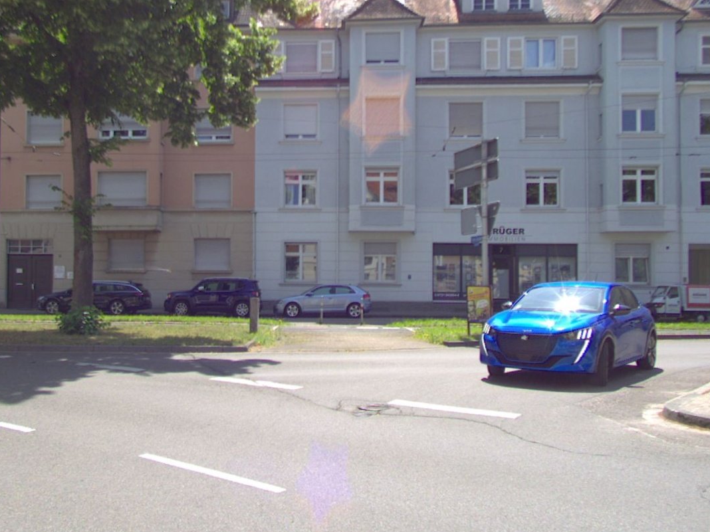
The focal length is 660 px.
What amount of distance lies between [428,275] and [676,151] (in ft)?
41.2

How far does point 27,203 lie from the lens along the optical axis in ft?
103

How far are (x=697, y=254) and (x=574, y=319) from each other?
104ft

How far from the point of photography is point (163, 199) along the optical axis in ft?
103

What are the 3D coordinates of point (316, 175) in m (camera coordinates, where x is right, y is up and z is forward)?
(-1.93, 4.25, 31.90)

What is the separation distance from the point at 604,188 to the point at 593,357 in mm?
24412

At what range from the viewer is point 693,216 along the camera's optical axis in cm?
3267

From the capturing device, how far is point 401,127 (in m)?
31.3

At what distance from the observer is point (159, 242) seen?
31.4 metres

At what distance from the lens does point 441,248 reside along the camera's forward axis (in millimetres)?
32227

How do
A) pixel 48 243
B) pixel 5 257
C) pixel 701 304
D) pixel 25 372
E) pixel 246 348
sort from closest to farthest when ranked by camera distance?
pixel 25 372 < pixel 246 348 < pixel 701 304 < pixel 5 257 < pixel 48 243

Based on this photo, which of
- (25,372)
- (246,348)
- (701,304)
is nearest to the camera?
(25,372)

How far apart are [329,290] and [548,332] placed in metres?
18.6

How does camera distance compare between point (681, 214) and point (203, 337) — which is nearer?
point (203, 337)

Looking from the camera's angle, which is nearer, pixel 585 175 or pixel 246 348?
pixel 246 348

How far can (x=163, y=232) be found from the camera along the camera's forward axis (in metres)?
31.4

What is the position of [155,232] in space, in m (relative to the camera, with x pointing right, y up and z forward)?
(-9.73, 1.60, 31.40)

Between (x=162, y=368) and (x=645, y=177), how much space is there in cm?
3198

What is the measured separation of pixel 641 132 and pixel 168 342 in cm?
2639

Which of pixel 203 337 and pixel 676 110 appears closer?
pixel 203 337

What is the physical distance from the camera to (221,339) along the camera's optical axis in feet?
43.5

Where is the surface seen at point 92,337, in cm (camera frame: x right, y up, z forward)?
(-538, -142, 1304)

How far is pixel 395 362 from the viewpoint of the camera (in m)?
11.1
